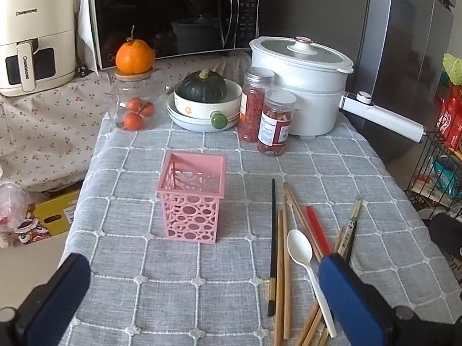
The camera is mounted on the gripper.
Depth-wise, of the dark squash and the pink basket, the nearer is the pink basket.
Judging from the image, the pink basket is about 0.118 m long.
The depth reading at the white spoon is 0.356 m.
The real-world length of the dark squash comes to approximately 0.105 m.
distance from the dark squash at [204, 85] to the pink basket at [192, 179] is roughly 0.269 m
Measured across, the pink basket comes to 0.071 m.
